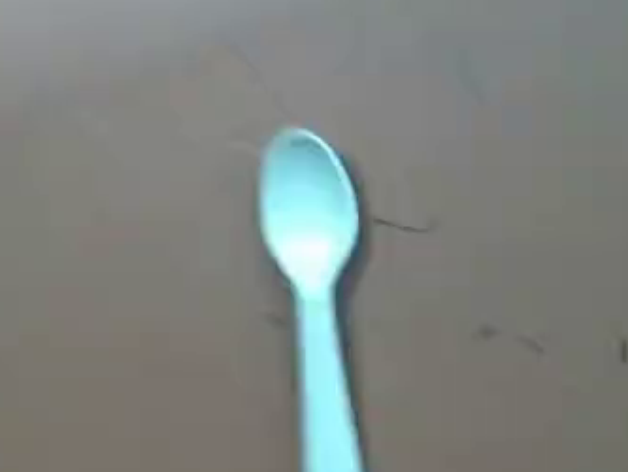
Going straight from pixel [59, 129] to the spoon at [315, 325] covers 13.0 centimeters.
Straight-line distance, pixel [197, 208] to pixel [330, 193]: 5.3 centimeters.
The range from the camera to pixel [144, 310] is 29.4 centimeters.
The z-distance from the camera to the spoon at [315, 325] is 27.2 centimeters.
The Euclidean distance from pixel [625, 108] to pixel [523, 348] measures 8.2 centimeters.
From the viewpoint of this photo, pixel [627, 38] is 23.6 centimeters away.
